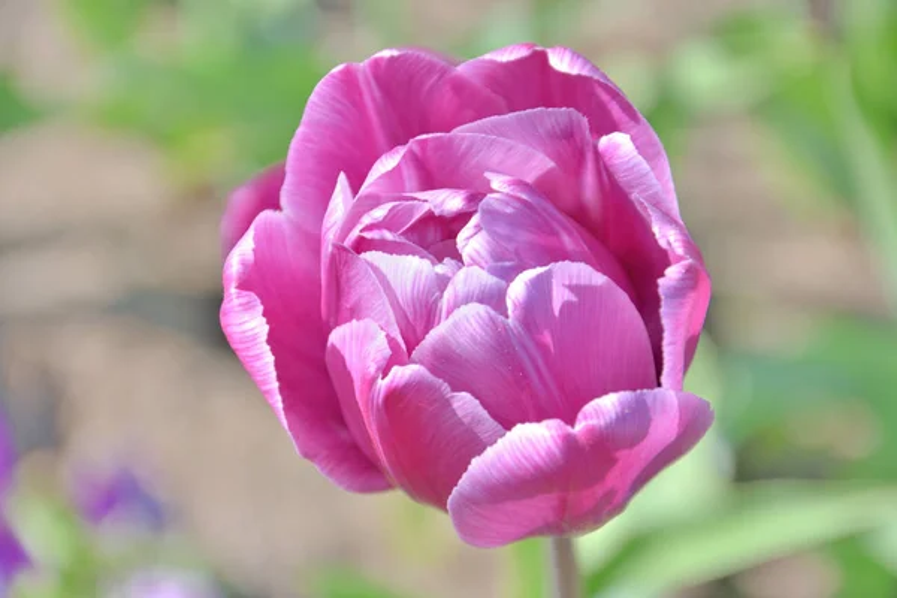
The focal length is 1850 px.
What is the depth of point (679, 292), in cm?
25.0
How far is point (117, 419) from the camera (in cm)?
76.5
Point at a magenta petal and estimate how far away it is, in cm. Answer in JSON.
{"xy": [290, 346], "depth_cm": 26.7}
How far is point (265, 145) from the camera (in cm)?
69.6
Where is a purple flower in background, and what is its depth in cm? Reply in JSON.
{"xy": [115, 500], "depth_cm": 56.1}
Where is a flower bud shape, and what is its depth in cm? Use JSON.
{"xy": [473, 292], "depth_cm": 25.1}
